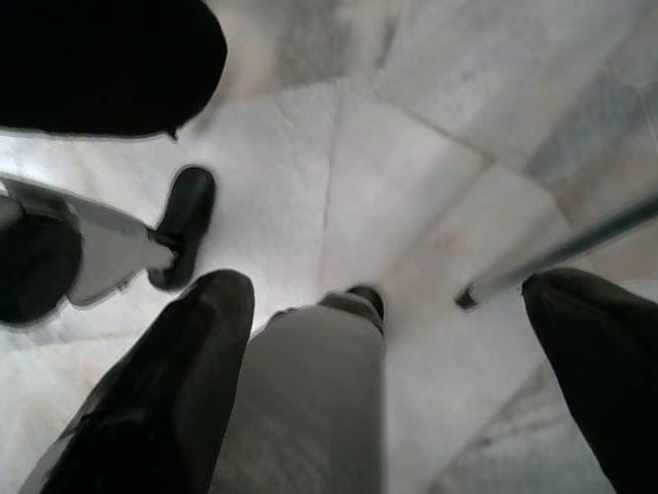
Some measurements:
How far away from the viewer does the surface at x=360, y=44 sit? Round it.
56 cm

Estimate the camera's range to the surface at x=514, y=415. Round it.
57 cm

Range to the surface at x=430, y=215? Round it.
57 cm

If I drew a straight line from the surface at x=340, y=250 to the surface at x=324, y=58, how long would it be? Round it.
27 cm

